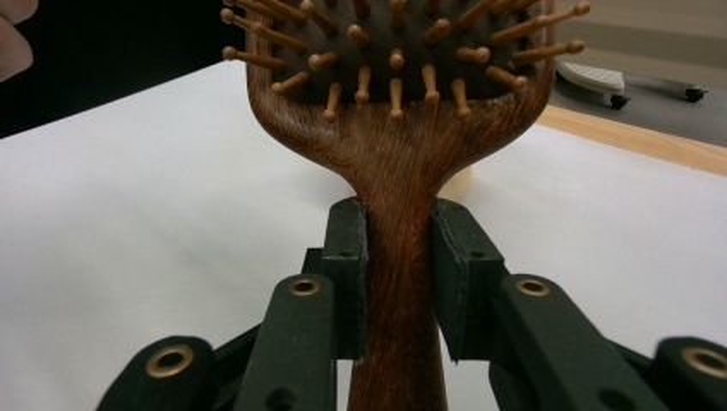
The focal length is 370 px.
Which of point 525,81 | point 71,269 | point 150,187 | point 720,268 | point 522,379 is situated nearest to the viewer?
point 522,379

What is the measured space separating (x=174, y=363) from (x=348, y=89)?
0.223 ft

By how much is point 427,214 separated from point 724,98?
2.23 m

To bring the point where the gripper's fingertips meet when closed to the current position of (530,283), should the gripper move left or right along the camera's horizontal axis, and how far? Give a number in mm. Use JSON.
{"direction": "right", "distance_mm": 23}

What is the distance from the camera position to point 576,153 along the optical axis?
0.35m

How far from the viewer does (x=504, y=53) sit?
8.8 cm

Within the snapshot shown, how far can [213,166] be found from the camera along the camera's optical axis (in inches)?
14.37

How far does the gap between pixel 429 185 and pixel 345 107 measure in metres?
0.03

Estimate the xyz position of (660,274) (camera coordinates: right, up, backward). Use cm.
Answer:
(19.5, -4.6, -24.2)

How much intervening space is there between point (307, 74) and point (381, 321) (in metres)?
0.06

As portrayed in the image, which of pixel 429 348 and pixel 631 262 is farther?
pixel 631 262

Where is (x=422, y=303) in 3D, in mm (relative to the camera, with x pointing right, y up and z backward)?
(14, -24, -89)

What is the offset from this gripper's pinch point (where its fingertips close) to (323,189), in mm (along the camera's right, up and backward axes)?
(-44, 20, -216)

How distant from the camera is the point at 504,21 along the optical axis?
0.09 metres

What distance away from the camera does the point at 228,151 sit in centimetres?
38.4

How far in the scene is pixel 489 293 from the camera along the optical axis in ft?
0.24

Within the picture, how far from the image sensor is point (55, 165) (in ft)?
1.25

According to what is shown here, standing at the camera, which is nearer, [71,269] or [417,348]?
[417,348]

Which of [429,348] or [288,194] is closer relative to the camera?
[429,348]

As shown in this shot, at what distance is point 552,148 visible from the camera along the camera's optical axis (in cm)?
35.9

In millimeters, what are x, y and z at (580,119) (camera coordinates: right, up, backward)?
(254, 100, -433)

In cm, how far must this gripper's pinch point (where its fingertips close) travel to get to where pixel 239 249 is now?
19.6

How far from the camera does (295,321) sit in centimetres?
6.0

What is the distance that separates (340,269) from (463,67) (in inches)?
2.18

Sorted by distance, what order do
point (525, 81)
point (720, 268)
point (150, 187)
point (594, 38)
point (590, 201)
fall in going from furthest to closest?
point (594, 38) > point (150, 187) > point (590, 201) > point (720, 268) > point (525, 81)

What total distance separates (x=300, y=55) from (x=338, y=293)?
5.8 centimetres

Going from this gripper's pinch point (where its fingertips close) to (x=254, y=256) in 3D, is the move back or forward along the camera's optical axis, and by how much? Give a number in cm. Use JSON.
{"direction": "forward", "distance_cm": 16.0}
